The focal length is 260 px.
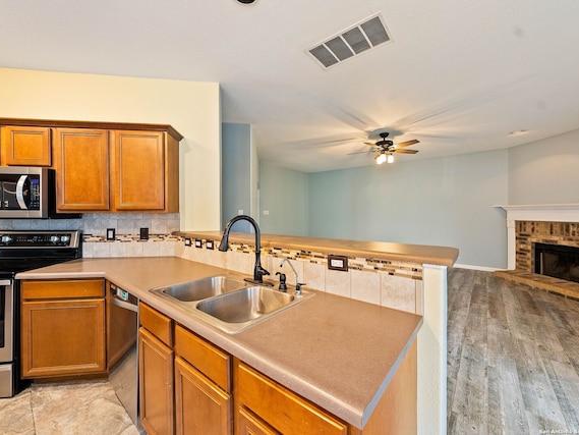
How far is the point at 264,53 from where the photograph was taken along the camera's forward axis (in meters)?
2.20

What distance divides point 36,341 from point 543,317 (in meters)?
5.07

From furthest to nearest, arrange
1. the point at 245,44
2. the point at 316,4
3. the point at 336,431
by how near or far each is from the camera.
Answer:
the point at 245,44 > the point at 316,4 > the point at 336,431

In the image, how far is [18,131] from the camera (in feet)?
7.13

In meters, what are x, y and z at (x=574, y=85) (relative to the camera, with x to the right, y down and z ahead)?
(2.99, -1.39, 2.56)

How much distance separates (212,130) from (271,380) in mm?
2504

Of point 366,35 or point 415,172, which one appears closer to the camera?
point 366,35

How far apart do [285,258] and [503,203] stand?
225 inches

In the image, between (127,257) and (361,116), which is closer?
(127,257)

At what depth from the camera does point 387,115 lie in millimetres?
3442

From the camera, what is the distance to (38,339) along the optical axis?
189cm

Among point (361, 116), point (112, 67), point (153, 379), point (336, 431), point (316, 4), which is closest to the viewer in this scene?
point (336, 431)

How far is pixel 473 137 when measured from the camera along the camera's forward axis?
4328mm

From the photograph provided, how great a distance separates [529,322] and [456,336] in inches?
43.9

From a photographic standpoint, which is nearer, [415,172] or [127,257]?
[127,257]

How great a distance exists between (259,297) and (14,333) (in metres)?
1.80

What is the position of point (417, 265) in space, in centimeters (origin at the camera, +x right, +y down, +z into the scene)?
(56, 21, 110)

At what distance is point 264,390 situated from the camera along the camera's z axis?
2.69ft

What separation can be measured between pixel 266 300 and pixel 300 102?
2.51m

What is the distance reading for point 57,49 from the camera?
2.21 metres

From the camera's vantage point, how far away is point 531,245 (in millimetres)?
4663

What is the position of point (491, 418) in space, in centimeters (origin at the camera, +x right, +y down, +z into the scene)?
(132, 130, 161)

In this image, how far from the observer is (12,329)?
1854 mm
